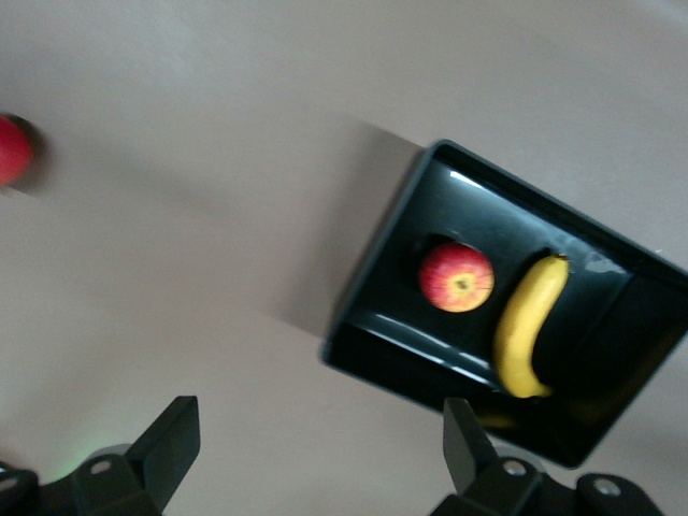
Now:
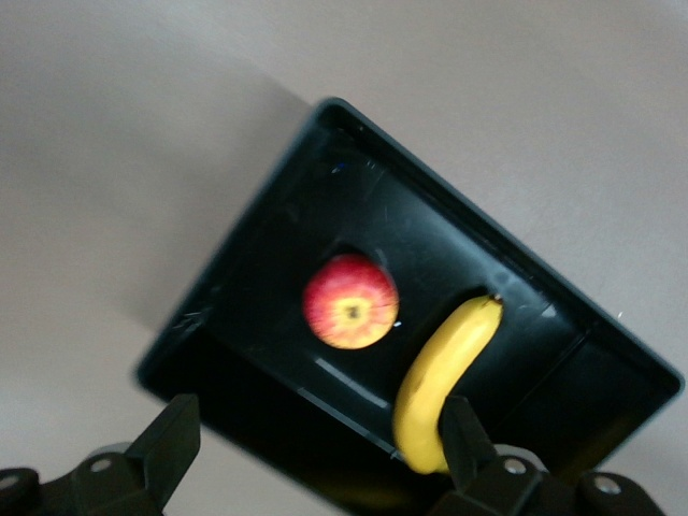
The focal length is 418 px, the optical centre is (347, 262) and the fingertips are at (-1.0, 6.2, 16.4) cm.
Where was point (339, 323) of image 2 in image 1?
[454, 294]
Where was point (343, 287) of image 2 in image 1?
[453, 268]
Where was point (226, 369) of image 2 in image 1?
[367, 345]
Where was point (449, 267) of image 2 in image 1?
[520, 238]
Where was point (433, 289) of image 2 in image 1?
[509, 257]
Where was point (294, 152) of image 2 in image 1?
[417, 181]
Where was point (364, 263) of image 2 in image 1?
[464, 247]
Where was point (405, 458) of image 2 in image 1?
[507, 388]
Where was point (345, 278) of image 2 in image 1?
[454, 261]
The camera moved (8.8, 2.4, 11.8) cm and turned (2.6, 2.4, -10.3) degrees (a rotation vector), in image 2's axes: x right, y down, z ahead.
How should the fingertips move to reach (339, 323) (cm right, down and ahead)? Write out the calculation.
In image 1: (454, 294)
Lens distortion: small
Without the rotation = (454, 294) rotated by (-2.6, -2.4, 10.3) degrees = (427, 330)
Parallax in x = 427 − 339 = 88 px
Pixels from centre = 427 − 347 = 80 px
Depth = (focal length × move right − pixels from centre × move ahead) ÷ parallax = (418 × 8.8 − 80 × 11.8) ÷ 88 = (3678.4 − 944) ÷ 88 = 2734.4 ÷ 88 = 31.1 cm
Right of the camera = (x − centre x) × depth ÷ focal length = (339 − 347) × 31.1 ÷ 418 = -0.6 cm
Down from the camera = (y − centre y) × depth ÷ focal length = (323 − 262) × 31.1 ÷ 418 = 4.5 cm
Offset = (right, down, depth) − fingertips = (-0.6, 4.5, 31.1) − (-1.0, 6.2, 16.4) = (0.4, -1.7, 14.7) cm
Between the fingers? no
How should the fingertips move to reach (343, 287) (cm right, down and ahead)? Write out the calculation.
In image 1: (453, 268)
Lens distortion: small
Without the rotation = (453, 268) rotated by (-2.6, -2.4, 10.3) degrees = (430, 304)
Parallax in x = 430 − 343 = 87 px
Pixels from centre = 430 − 347 = 83 px
Depth = (focal length × move right − pixels from centre × move ahead) ÷ parallax = (418 × 8.8 − 83 × 11.8) ÷ 87 = (3678.4 − 979.4) ÷ 87 = 2699 ÷ 87 = 31.0 cm
Right of the camera = (x − centre x) × depth ÷ focal length = (343 − 347) × 31.0 ÷ 418 = -0.3 cm
Down from the camera = (y − centre y) × depth ÷ focal length = (287 − 262) × 31.0 ÷ 418 = 1.9 cm
Offset = (right, down, depth) − fingertips = (-0.3, 1.9, 31.0) − (-1.0, 6.2, 16.4) = (0.7, -4.3, 14.6) cm
Between the fingers? no
